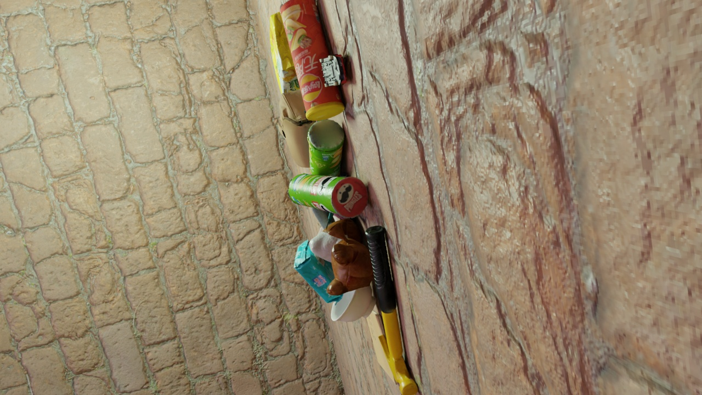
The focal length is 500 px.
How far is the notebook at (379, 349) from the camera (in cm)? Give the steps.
Endpoints: (374, 308), (393, 381)
Real size ≈ 17.3 cm
Apparent size = √((393 − 374)² + (381 − 308)²) = 75 px
Distance from the camera = focal length × real size / apparent size = 500 × 17.3 / 75 = 115.3 cm
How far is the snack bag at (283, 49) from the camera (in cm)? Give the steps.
Endpoints: (270, 16), (290, 92)
Real size ≈ 21.3 cm
Apparent size = √((290 − 270)² + (92 − 16)²) = 79 px
Distance from the camera = focal length × real size / apparent size = 500 × 21.3 / 79 = 134.8 cm
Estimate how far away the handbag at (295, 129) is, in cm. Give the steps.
Endpoints: (282, 94), (308, 168)
Real size ≈ 20.7 cm
Apparent size = √((308 − 282)² + (168 − 94)²) = 78 px
Distance from the camera = focal length × real size / apparent size = 500 × 20.7 / 78 = 132.7 cm
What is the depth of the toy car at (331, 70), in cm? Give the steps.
Endpoints: (330, 55), (335, 86)
Real size ≈ 5.1 cm
Apparent size = √((335 − 330)² + (86 − 55)²) = 31 px
Distance from the camera = focal length × real size / apparent size = 500 × 5.1 / 31 = 82.3 cm
